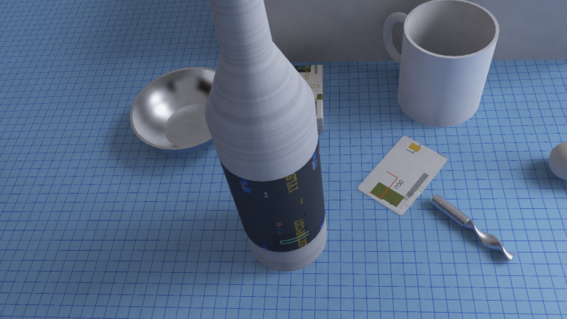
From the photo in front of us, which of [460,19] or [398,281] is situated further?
[460,19]

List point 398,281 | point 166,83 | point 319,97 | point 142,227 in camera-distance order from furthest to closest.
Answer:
point 166,83 → point 319,97 → point 142,227 → point 398,281

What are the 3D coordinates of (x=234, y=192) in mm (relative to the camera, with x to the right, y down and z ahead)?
(-38, 26, 394)

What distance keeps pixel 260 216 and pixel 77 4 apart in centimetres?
54.9

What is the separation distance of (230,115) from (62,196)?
1.058ft

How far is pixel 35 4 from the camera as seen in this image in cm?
78.6

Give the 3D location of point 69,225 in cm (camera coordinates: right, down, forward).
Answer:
(-22.3, 6.9, 53.5)

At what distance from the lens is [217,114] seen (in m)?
0.33

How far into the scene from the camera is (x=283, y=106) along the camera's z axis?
1.048 feet

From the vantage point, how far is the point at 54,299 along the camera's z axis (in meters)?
0.49

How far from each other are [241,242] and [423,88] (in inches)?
9.46

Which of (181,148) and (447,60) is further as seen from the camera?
(181,148)

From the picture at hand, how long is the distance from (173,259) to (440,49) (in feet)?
1.22

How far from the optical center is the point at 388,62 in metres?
0.62

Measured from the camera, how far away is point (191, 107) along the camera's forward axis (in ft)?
2.01

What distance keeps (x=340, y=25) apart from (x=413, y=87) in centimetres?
12.0

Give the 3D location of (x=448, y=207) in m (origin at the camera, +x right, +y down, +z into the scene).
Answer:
(0.156, 0.046, 0.484)

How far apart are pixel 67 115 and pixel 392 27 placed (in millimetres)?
406

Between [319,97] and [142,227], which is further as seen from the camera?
[319,97]

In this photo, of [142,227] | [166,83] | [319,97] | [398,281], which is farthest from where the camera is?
[166,83]

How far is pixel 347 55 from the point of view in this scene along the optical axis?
0.63 meters

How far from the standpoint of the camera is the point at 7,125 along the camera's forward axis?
634 mm

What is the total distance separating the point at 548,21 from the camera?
55.7 centimetres
